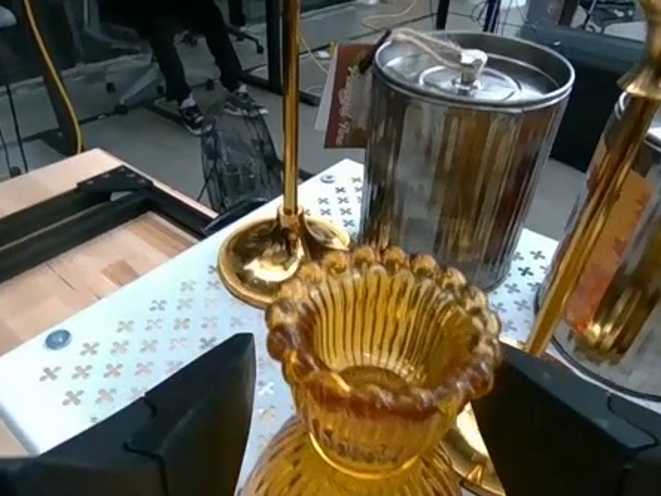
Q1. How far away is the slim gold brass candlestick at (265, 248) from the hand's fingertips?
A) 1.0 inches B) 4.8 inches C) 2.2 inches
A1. B) 4.8 inches

